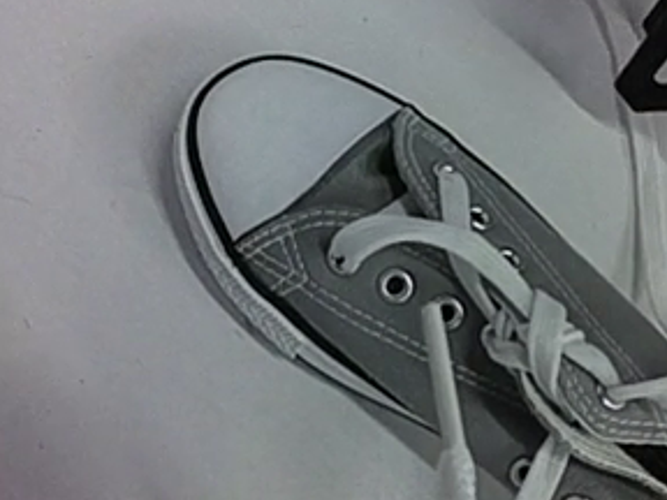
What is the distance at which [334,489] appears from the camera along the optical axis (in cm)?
23.9

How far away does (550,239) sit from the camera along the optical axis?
0.232 meters

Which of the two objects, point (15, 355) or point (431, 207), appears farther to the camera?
point (15, 355)

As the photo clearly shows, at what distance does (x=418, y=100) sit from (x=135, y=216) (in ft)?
0.367

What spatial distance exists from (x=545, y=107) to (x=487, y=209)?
0.283 feet

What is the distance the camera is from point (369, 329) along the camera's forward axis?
217 millimetres

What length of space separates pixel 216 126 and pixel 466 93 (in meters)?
0.106

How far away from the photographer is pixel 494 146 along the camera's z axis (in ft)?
0.939

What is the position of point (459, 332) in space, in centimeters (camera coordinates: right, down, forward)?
(3.5, 2.3, 21.6)

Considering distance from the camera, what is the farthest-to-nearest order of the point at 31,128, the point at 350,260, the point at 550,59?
the point at 550,59
the point at 31,128
the point at 350,260

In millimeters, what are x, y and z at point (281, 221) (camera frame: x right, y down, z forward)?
(-15, -8, 224)

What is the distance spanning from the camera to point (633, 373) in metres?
0.197

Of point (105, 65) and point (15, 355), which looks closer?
point (15, 355)

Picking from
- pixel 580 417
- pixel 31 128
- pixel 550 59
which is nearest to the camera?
pixel 580 417

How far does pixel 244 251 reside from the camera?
0.749 ft

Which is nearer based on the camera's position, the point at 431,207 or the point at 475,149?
the point at 431,207

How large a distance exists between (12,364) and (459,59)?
0.654 ft

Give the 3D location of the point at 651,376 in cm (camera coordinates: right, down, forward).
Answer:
(8.5, 3.5, 19.9)

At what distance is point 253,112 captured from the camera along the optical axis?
0.237 m

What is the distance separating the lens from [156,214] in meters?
0.270

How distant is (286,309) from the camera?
22.8 cm

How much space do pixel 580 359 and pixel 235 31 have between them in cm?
18.6

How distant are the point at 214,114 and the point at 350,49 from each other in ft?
0.271
